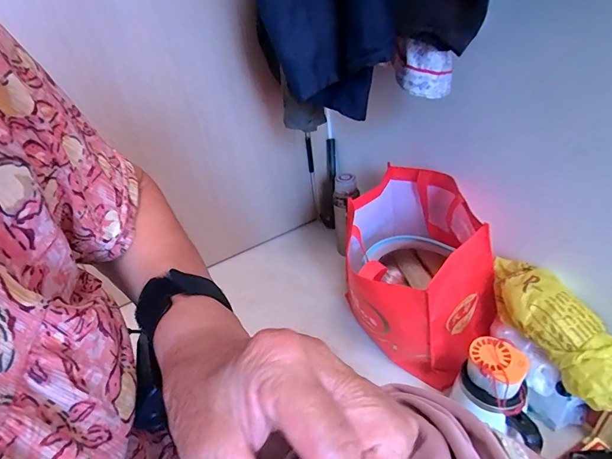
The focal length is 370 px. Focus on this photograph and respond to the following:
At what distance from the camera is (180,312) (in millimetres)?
211

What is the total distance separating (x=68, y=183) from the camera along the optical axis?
0.200 m

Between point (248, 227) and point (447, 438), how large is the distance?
2.942ft

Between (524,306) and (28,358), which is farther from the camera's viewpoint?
(524,306)

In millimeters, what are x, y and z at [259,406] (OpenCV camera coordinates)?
(-18, 69, 144)

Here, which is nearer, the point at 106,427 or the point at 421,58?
the point at 106,427

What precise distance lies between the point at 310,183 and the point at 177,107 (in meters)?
0.452

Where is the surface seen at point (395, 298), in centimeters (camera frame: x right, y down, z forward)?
(13.1, 10.2, 56.4)

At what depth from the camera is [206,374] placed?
16.0 cm

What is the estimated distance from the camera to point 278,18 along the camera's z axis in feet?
1.792

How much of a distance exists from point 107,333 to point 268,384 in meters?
0.095

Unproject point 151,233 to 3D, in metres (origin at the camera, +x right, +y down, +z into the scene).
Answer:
(-0.116, 0.003, 0.269)

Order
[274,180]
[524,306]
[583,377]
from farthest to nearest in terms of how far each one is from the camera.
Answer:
[274,180]
[524,306]
[583,377]

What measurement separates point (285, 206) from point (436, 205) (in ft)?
1.580

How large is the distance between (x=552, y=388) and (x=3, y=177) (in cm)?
69.6

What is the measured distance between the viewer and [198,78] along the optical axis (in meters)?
0.825

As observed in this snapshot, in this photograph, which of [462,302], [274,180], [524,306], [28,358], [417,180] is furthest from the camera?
[274,180]

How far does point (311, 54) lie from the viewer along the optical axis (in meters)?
0.557

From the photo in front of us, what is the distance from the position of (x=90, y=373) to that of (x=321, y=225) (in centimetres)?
102.4

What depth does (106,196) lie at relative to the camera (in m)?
0.237

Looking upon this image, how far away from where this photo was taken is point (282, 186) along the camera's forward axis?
1.088 meters

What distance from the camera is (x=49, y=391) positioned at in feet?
0.457

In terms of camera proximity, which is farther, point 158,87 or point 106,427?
point 158,87
